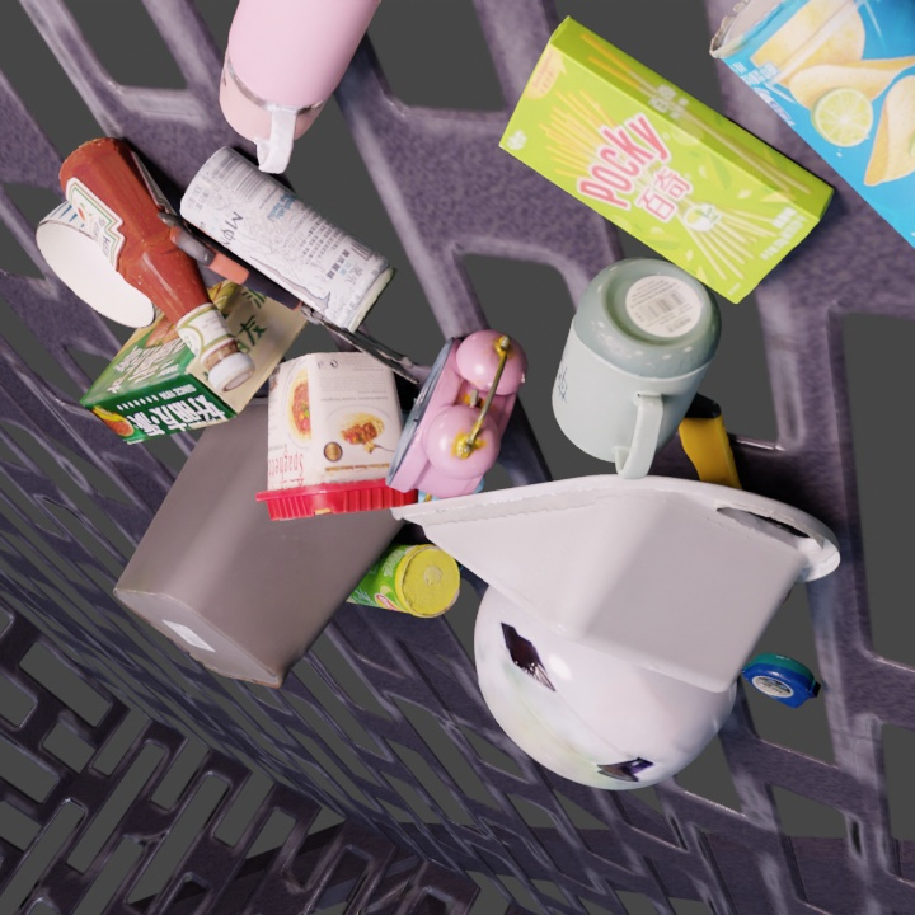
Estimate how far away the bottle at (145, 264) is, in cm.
85.8
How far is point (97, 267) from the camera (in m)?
0.91
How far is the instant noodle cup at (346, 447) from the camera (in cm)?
92.4
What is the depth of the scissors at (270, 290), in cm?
86.3
